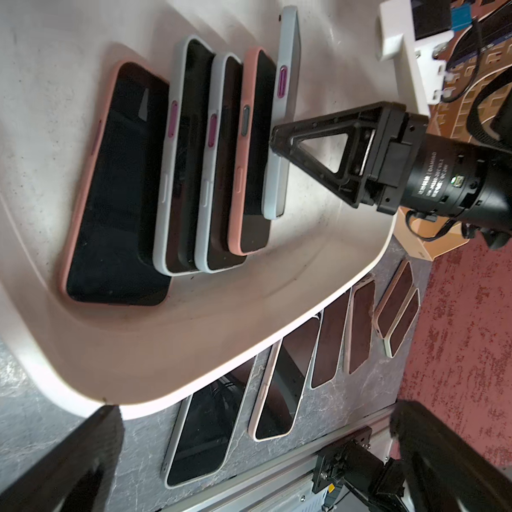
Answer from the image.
Estimate how far the phone at <107, 271> sits to the left or right of the gripper tips. (in cm) Use a full sentence.
=> The sideways correction needed to align the end effector with the phone at <107, 271> is 10.2 centimeters left.
What forward distance along the tool axis separates the fingertips from the phone at <107, 271>? (in cm) Use a full sentence.
=> The forward distance from the fingertips along the gripper's pointing direction to the phone at <107, 271> is 10.4 centimeters.
